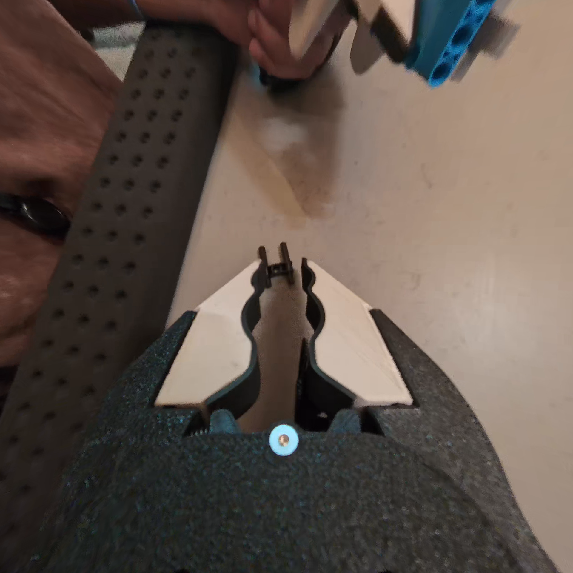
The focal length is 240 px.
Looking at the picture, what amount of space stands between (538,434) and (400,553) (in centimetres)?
15.4

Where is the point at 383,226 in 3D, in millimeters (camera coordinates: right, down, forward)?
(68, -42, 168)

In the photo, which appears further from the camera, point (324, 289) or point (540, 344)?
point (540, 344)

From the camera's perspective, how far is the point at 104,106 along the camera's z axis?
0.219 m

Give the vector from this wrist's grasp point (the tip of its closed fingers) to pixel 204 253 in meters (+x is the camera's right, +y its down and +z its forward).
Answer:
(-0.063, -0.011, 0.036)

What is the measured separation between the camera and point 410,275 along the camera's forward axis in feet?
0.519

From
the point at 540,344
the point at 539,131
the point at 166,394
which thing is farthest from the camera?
the point at 539,131

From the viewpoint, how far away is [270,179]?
0.628 ft

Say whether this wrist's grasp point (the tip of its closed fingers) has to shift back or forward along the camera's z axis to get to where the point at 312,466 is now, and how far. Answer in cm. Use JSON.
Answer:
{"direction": "back", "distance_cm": 10.5}

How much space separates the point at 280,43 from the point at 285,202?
0.097 m

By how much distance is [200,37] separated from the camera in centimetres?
20.6

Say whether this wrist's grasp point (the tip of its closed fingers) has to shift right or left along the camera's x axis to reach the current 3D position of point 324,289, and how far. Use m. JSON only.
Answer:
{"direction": "right", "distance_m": 0.018}

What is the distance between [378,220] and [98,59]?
27.8cm

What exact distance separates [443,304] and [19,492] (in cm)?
29.1

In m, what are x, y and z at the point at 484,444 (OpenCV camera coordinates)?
(0.045, 0.036, 0.054)

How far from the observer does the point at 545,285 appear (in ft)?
0.469

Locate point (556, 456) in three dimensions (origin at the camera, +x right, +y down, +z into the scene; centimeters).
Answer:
(14.2, 8.9, 12.6)

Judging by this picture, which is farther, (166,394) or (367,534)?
(166,394)

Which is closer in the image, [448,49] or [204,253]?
[448,49]

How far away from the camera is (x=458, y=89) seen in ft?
0.587

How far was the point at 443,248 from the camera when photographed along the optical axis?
0.158 meters

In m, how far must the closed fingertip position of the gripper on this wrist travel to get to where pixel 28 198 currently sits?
0.207

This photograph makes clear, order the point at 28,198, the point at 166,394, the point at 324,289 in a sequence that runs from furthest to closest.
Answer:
the point at 28,198
the point at 324,289
the point at 166,394

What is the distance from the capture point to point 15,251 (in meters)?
0.182

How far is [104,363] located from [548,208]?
30.3 centimetres

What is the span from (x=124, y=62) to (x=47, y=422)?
1373mm

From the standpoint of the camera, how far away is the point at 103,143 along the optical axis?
201mm
